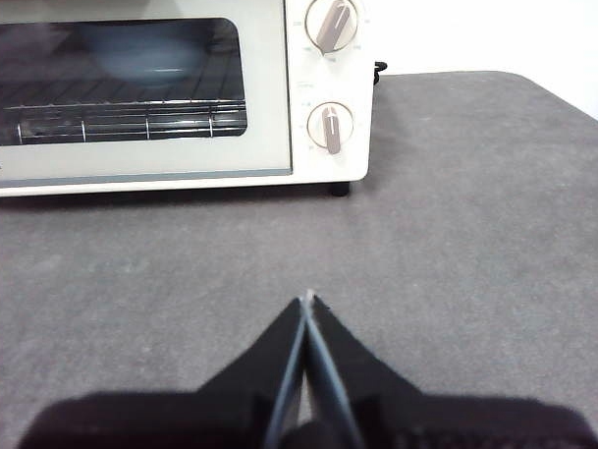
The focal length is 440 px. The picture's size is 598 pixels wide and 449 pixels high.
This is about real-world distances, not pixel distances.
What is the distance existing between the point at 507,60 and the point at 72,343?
2.471ft

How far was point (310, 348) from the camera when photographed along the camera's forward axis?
11.1cm

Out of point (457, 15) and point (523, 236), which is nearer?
point (523, 236)

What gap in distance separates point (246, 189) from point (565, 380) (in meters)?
0.290

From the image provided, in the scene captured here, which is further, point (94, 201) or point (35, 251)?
point (94, 201)

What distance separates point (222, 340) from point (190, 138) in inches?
6.53

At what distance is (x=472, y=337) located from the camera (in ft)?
0.885

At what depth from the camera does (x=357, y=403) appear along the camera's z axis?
70mm

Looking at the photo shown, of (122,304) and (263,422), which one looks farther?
(122,304)

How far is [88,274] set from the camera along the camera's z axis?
31.8cm

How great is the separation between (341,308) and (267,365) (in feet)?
0.674

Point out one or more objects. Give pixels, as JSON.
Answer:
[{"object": "oven", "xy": [175, 85]}, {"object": "blue bowl", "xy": [145, 51]}]

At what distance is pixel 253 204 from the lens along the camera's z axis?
1.299 ft

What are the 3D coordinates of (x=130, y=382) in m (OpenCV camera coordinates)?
(-0.092, 0.086, 0.245)

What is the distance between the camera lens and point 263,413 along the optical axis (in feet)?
0.220

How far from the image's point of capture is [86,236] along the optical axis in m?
0.357

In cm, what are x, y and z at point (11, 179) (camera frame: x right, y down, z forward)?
(-22.8, -3.6, 35.8)

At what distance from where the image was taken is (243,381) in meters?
0.083
